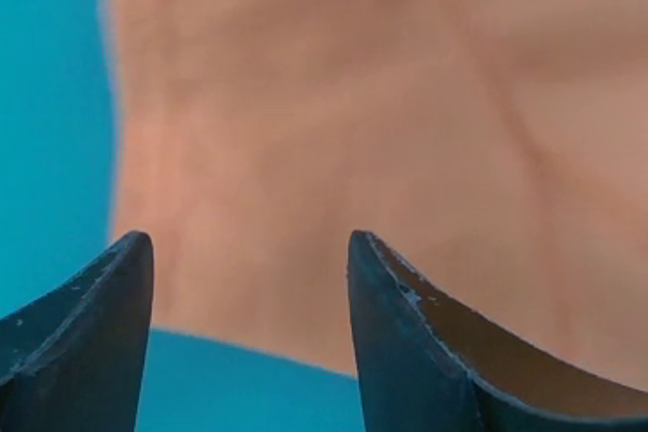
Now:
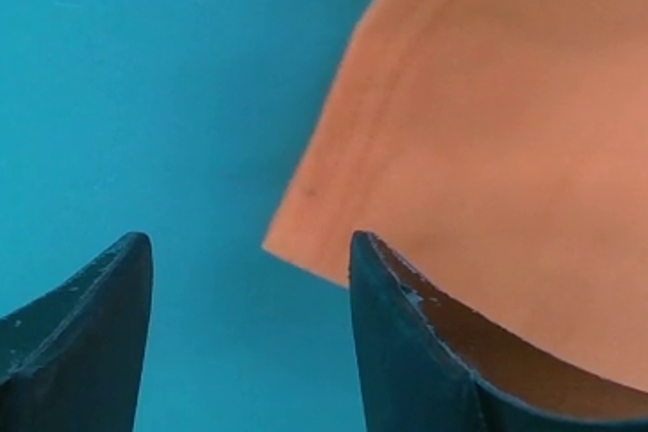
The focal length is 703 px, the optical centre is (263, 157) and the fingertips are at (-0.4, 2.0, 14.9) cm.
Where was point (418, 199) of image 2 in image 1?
[221, 246]
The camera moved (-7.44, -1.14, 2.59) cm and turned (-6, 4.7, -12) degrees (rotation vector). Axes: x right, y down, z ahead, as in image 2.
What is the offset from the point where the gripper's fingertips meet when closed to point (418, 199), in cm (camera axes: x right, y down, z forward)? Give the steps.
In image 1: (221, 246)
Lens distortion: small
With the camera's turn undone = (221, 246) rotated by (6, -4.7, 12) degrees = (154, 156)
Disparity in x = 154 − 418 = -264 px
Pixels from centre = 154 − 263 = -109 px
Depth = (focal length × move right − pixels from centre × move ahead) / disparity = (703 × (-7.44) − (-109) × 2.59) / (-264) = (-5230.32 − (-282.31)) / (-264) = -4948.01 / (-264) = 18.7 cm
Right of the camera = (x − centre x) × depth / focal length = (418 − 263) × 18.7 / 703 = 4.1 cm
Down from the camera = (y − centre y) × depth / focal length = (199 − 157) × 18.7 / 703 = 1.1 cm
From the fingertips = (right, down, depth) − fingertips = (4.1, 1.1, 18.7) − (-0.4, 2.0, 14.9) = (4.5, -0.9, 3.8) cm
Between the fingers? no
